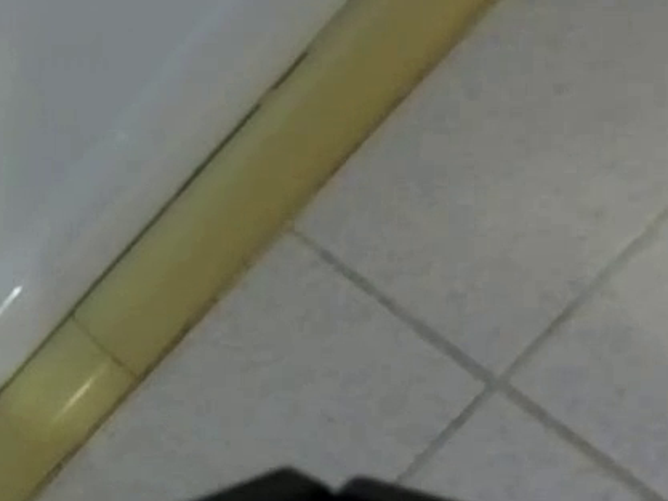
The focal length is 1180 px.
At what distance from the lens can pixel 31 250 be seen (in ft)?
1.05

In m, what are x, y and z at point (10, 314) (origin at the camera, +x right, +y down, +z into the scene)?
(-0.089, 0.017, 0.318)

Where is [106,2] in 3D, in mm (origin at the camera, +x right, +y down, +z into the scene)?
(-82, -90, 426)

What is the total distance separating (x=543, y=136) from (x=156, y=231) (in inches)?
4.05

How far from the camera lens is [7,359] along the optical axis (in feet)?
1.04

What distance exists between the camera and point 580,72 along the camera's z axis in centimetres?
29.2

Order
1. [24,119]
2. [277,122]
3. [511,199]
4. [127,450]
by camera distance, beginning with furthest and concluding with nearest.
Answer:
[24,119]
[277,122]
[127,450]
[511,199]

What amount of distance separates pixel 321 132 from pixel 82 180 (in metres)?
0.07

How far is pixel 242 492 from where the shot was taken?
0.13m

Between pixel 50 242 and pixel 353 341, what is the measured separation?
0.10 m

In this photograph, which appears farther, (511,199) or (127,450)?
(127,450)

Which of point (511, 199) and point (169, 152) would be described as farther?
point (169, 152)

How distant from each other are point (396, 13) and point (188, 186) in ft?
0.23

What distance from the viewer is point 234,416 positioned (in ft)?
0.95

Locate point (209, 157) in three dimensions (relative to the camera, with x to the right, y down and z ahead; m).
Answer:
(-0.035, -0.026, 0.328)

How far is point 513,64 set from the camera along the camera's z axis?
30.7 cm

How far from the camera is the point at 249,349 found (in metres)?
0.30

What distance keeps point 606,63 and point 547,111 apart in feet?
0.05

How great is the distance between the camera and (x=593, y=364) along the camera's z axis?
239mm

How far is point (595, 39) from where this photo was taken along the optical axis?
0.30m

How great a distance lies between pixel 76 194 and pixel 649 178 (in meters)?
0.15

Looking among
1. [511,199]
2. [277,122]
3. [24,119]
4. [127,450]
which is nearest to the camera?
[511,199]

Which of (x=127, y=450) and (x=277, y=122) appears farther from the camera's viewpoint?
(x=277, y=122)
